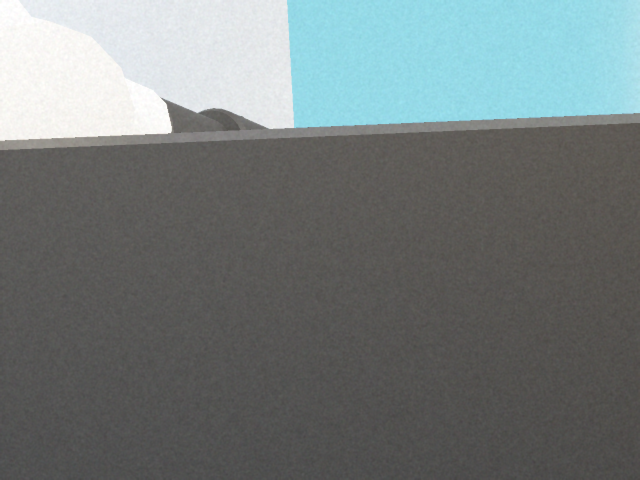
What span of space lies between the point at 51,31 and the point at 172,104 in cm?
10.7

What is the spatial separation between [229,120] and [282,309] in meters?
0.193

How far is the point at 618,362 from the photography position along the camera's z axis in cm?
48.7

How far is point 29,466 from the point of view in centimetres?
50.8

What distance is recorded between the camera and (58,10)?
5.150m

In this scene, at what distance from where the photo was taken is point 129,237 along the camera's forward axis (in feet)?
1.572

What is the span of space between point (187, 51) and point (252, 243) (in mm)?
5459

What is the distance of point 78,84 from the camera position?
1.758 ft

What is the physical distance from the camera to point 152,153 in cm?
46.9

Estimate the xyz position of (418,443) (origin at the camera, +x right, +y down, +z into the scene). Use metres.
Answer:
(0.040, 0.083, 0.499)

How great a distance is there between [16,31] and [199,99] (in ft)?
17.955

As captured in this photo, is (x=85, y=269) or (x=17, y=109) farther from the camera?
(x=17, y=109)

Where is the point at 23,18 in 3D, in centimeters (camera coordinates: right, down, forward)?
(-13.2, -9.9, 54.4)

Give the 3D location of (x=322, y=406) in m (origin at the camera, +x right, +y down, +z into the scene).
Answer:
(0.001, 0.068, 0.496)

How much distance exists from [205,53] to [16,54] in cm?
549.3

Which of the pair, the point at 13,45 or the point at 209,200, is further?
the point at 13,45

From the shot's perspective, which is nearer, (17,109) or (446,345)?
(446,345)

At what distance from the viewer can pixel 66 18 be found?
5.191m

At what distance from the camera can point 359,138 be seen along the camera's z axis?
0.465 metres

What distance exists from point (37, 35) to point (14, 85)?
2.4cm

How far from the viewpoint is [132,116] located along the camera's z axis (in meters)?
0.551
